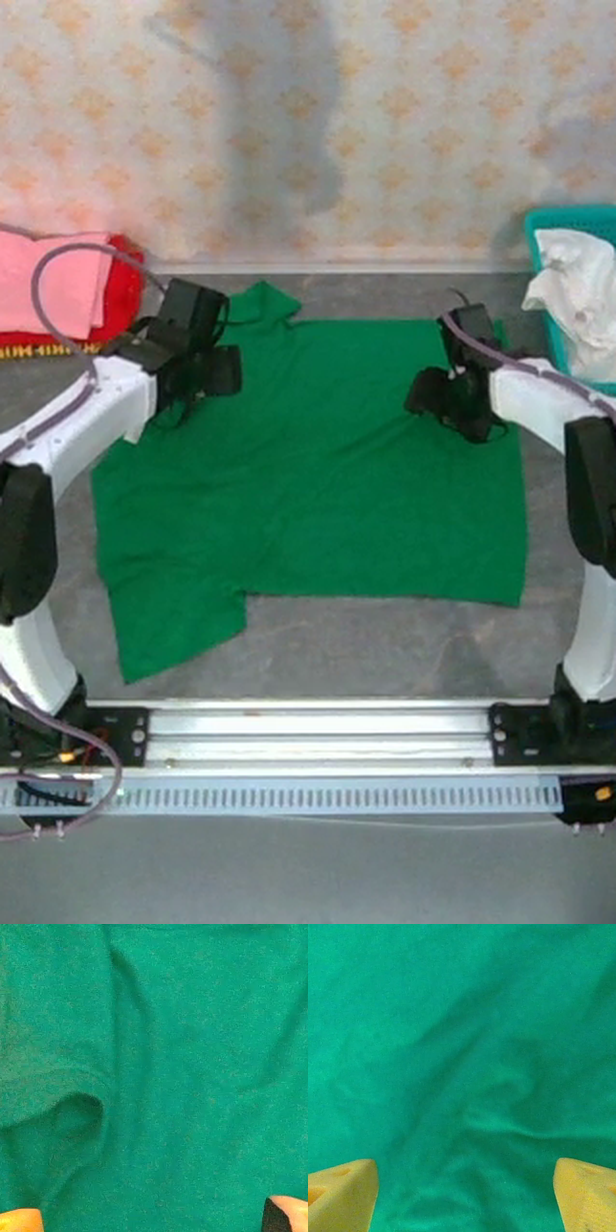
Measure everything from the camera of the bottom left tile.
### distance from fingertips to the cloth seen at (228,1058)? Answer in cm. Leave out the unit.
15.0

